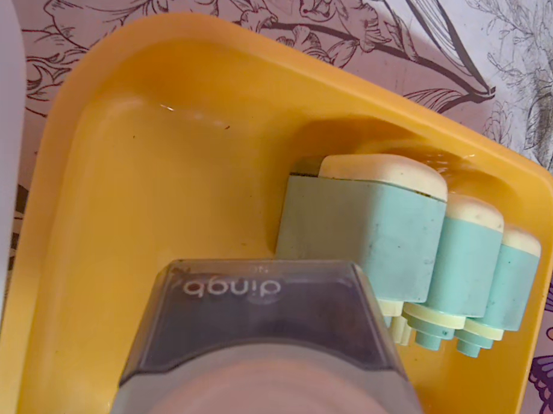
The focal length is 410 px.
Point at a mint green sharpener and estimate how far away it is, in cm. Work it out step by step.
Location: (518, 260)
Edge pixels: (474, 357), (532, 236)
Apparent span = √((532 - 474)² + (357 - 236)²) = 134 px
True span ≈ 7.8 cm
Distance from the camera = focal length · true span / apparent span = 410 · 7.8 / 134 = 23.9 cm
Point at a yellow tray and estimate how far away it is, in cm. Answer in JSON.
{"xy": [188, 112], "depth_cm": 20.0}
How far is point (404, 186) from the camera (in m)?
0.18
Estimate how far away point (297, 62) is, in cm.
15.4
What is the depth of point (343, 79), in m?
0.17
